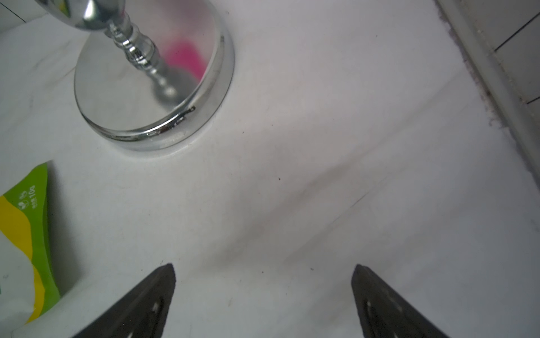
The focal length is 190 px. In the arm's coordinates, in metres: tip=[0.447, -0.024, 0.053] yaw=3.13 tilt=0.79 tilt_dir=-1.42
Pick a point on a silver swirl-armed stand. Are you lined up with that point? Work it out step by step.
Silver swirl-armed stand: pixel (152, 87)
Spot straight below the gripper: (273, 266)
Error right in the picture ≈ -0.096 m
Error up in the picture ≈ 0.126 m
Picture right, in the arm's axes = (cos(yaw), sin(yaw)) = (cos(3.13), sin(3.13)) = (-1.000, 0.012)
Picture up, in the arm's axes = (-sin(yaw), cos(yaw)) = (-0.012, -1.000)
Move = error right × picture right + error up × picture up = -0.096 × (-1.000, 0.012) + 0.126 × (-0.012, -1.000) = (0.094, -0.127) m
Target = tip + move = (0.447, -0.024) + (0.094, -0.127) = (0.541, -0.151) m
Distance to move = √(0.094² + (-0.127)²) = 0.158 m
Lined up (within 0.02 m)? 0.158 ≥ 0.02, so no
